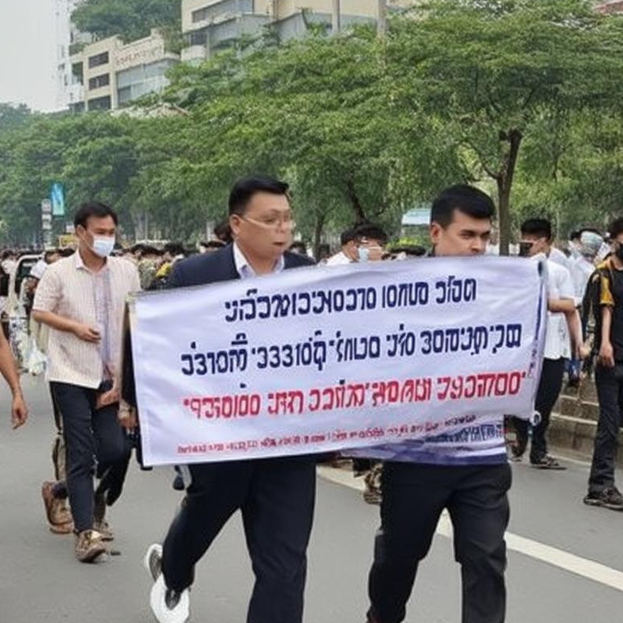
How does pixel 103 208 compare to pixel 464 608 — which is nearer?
pixel 464 608

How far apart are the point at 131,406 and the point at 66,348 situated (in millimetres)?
2073

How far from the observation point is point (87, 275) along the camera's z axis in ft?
22.1

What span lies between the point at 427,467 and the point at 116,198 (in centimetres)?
5744

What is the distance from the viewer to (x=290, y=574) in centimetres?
442

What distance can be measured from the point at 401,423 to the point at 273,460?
0.45 meters

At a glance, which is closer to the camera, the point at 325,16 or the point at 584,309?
the point at 584,309

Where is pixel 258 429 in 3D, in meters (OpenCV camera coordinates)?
(-0.18, 0.39, 4.47)

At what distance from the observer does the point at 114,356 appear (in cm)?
674

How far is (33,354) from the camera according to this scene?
10.9 m

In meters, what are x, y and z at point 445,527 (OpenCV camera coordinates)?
(0.75, 1.21, 7.49)

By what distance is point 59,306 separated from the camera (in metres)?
6.70

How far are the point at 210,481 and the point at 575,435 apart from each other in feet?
22.0

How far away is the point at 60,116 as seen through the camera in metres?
77.2

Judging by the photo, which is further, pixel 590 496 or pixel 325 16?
pixel 325 16

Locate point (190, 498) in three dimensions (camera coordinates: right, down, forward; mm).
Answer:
(-420, 649, 4656)

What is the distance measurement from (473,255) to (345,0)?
77.4 m

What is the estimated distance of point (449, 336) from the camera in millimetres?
4594

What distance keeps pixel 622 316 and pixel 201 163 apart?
1882 centimetres

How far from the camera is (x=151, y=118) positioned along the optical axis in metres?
49.5

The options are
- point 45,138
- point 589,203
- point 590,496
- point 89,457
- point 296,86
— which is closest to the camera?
point 89,457

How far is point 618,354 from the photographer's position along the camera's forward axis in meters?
8.41

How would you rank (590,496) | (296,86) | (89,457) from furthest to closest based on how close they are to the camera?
(296,86), (590,496), (89,457)
